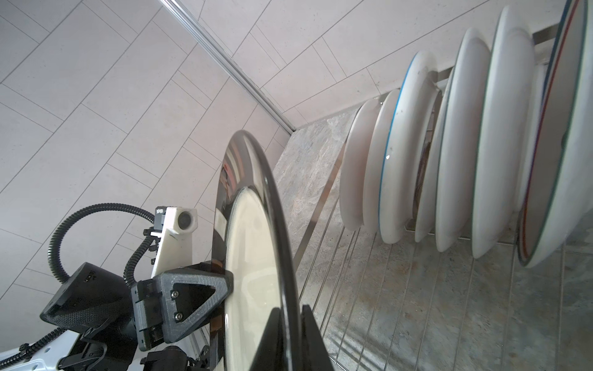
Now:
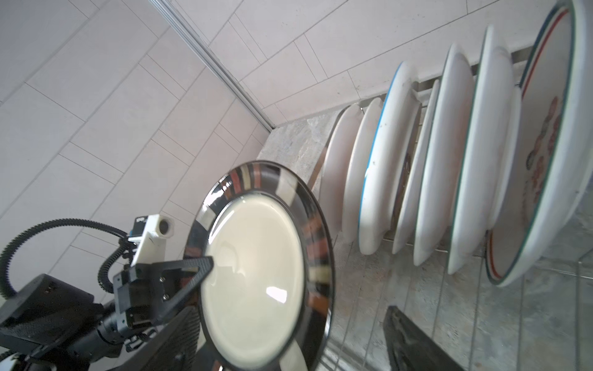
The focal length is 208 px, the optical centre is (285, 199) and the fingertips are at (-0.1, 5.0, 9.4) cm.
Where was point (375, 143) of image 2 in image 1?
[391, 132]
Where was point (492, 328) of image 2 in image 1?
[528, 317]
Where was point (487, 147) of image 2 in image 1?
[504, 124]
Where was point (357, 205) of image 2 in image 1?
[377, 195]
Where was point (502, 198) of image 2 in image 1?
[527, 177]
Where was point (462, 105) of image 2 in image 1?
[480, 88]
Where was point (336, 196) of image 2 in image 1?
[356, 187]
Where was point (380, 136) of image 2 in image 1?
[396, 124]
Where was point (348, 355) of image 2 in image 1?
[373, 345]
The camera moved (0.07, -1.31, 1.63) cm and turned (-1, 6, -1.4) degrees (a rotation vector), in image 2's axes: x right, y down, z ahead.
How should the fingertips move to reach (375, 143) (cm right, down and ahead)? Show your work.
Same point in image 1: (391, 132)
Lens distortion: small
With the camera's turn undone = (391, 132) rotated by (1, -6, 1.4) degrees = (367, 133)
Shift in y = 133 - 143 = -10 px
Pixels from centre = 133 - 199 = -66 px
Depth = (focal length * move down - pixels from centre * move ahead) / shift = (208 * (-1.31) - (-66) * 1.63) / (-10) = (-272.48 - (-107.58)) / (-10) = -164.9 / (-10) = 16.5 cm
Right of the camera ~ 7.1 cm
Down from the camera ~ -4.1 cm
Offset = (right, down, depth) - fingertips = (7.1, -4.1, 16.5) - (-0.1, 5.0, 9.4) = (7.2, -9.1, 7.1) cm
If I closed now, would that point be between the fingertips? no
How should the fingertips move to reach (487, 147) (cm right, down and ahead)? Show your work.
Same point in image 1: (504, 124)
Lens distortion: small
With the camera's turn undone = (504, 124) rotated by (1, -6, 1.4) degrees = (465, 132)
Shift in x = 465 - 487 = -22 px
Pixels from centre = 465 - 285 = 180 px
Depth = (focal length * move right - pixels from centre * move ahead) / shift = (208 * 0.07 - 180 * 1.63) / (-22) = (14.56 - 293.4) / (-22) = -278.84 / (-22) = 12.7 cm
Right of the camera ~ 12.4 cm
Down from the camera ~ -3.0 cm
Offset = (right, down, depth) - fingertips = (12.4, -3.0, 12.7) - (-0.1, 5.0, 9.4) = (12.5, -8.0, 3.3) cm
If I closed now, would that point be between the fingertips? no
